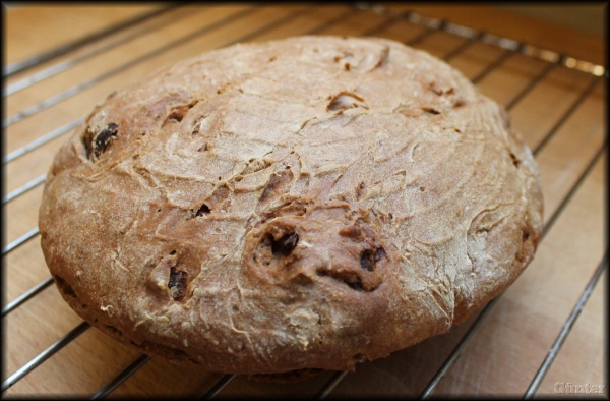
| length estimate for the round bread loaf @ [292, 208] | 0.210m |
